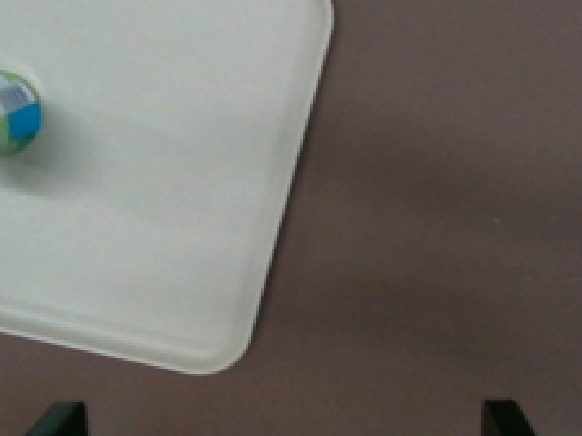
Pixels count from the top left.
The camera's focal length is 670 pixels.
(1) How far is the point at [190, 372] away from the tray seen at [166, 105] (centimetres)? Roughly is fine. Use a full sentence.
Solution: A string stretched from the point at [190, 372] to the tray seen at [166, 105] would measure 18 cm.
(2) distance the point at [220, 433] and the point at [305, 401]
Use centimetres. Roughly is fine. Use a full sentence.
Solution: A string stretched from the point at [220, 433] to the point at [305, 401] would measure 6 cm.
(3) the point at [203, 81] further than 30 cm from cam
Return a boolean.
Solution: true
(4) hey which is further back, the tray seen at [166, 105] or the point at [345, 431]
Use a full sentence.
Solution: From the camera's viewpoint, the farther of the tray seen at [166, 105] and the point at [345, 431] is the point at [345, 431].
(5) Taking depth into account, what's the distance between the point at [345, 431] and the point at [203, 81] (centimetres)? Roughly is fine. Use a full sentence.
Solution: The distance separating the point at [345, 431] and the point at [203, 81] is roughly 26 cm.
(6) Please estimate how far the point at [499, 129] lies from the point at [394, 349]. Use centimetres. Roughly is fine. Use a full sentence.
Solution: Taking depth into account, the point at [499, 129] and the point at [394, 349] are 16 cm apart.
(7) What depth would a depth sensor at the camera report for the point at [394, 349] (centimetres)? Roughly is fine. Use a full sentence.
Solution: The depth at the point at [394, 349] is 46 cm.
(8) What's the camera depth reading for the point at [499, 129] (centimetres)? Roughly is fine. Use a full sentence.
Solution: In camera coordinates, the point at [499, 129] has a depth of 41 cm.
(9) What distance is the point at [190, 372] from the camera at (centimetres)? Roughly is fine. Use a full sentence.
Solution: The camera sees the point at [190, 372] at a depth of 46 cm.
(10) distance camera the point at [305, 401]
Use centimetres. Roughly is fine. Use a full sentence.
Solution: The z-distance from the camera to the point at [305, 401] is 47 cm.
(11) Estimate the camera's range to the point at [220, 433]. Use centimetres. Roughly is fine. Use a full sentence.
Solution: From where the picture was taken, the point at [220, 433] is about 48 cm away.
